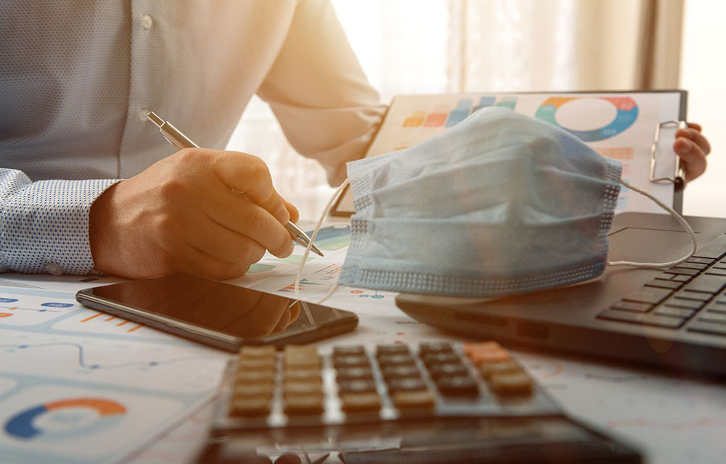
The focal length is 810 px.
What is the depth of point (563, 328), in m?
0.36
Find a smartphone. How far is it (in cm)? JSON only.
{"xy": [217, 311], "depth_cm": 41.8}
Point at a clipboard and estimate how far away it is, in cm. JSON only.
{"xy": [571, 112], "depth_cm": 77.4}
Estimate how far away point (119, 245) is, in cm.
52.2
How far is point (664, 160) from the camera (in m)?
0.71
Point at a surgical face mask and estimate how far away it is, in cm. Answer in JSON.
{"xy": [483, 212], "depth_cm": 39.8}
